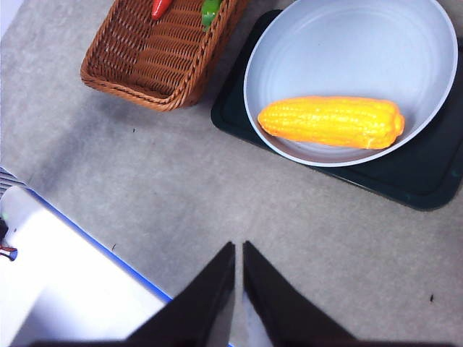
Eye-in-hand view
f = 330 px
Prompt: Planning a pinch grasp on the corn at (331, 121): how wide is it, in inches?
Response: 1.8 in

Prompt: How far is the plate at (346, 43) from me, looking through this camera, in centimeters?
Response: 34.4 cm

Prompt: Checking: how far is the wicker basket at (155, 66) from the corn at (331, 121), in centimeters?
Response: 27.3 cm

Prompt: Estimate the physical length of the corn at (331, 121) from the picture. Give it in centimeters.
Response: 13.4 cm

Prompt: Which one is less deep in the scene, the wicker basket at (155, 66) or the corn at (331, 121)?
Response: The corn

